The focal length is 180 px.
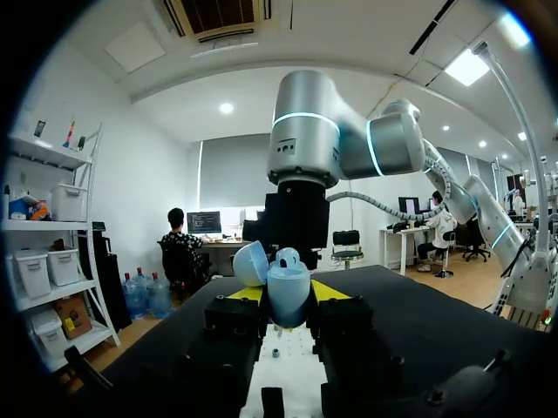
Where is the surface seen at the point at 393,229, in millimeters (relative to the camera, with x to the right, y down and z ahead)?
(1400, 224, 2142)

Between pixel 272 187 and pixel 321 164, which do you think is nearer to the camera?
pixel 321 164

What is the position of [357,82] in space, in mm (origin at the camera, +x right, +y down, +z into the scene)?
(788, -1468, 1575)

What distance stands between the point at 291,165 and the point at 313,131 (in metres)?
0.052

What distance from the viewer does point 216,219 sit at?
8.649 ft

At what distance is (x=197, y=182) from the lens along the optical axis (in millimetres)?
2879

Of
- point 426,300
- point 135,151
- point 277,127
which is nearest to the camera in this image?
point 277,127

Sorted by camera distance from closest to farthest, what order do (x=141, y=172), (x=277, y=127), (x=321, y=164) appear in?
(x=321, y=164)
(x=277, y=127)
(x=141, y=172)

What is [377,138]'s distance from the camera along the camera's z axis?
0.720ft

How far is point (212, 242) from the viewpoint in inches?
85.17

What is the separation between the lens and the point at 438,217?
1.733 m

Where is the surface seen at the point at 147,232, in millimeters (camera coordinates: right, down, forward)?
(-1763, 257, 1813)

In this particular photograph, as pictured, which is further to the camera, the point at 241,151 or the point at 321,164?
the point at 241,151

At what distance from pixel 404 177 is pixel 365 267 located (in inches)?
108.13

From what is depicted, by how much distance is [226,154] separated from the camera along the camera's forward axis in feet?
9.618

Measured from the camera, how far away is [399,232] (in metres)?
2.039

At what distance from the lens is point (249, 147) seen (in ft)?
9.665

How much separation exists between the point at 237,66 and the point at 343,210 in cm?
249.2

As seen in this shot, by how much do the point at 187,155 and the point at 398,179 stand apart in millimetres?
3734

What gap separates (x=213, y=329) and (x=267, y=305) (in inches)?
1.57

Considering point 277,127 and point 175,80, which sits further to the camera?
point 175,80

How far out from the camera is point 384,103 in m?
1.896

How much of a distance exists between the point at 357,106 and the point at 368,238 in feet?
6.573
